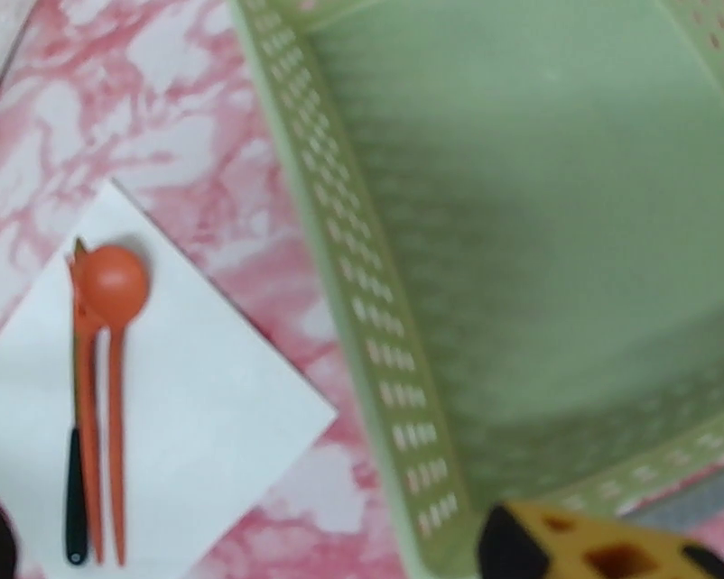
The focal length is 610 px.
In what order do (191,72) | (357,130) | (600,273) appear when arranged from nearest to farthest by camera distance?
(600,273)
(357,130)
(191,72)

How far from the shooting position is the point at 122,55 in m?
0.359

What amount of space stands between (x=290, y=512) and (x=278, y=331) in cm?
8.7

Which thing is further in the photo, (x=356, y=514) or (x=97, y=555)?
(x=97, y=555)

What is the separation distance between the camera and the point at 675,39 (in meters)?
0.249

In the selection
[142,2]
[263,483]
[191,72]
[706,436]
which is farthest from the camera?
[142,2]

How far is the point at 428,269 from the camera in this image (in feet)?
0.876

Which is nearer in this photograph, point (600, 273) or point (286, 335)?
point (600, 273)

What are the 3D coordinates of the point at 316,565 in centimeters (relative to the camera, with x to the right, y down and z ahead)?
(-1.6, 12.6, 25.4)

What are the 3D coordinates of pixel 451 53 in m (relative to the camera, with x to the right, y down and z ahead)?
(0.049, -0.117, 0.284)

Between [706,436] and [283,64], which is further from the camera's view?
[283,64]

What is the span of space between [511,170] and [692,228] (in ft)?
0.297

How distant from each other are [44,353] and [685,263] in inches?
13.65

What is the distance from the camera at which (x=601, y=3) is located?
264 millimetres

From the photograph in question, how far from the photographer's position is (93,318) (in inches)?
12.12

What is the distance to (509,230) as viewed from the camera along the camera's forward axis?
0.259m

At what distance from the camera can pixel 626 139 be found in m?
0.250

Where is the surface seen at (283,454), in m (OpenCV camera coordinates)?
(-0.034, 0.076, 0.269)

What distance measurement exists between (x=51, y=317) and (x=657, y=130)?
0.347 m

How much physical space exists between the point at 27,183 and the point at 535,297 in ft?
1.080

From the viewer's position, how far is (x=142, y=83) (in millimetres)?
346

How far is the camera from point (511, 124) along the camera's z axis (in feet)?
0.879

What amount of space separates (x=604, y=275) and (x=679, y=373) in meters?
0.055
